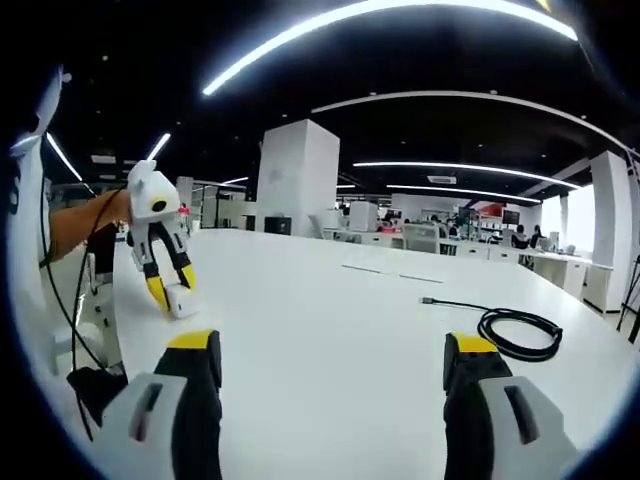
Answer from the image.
depth reading for the point at (404,170): 500 centimetres
farther item, the table near (330,310) vs the point at (451,243): the point at (451,243)
the point at (291,226) vs the point at (364,384) nearer: the point at (364,384)
the point at (404,170) ↔ the table near (330,310) distance: 543 centimetres
greater camera distance (the point at (451,379), the point at (258,382)): the point at (258,382)
depth at the point at (391,391): 14 centimetres
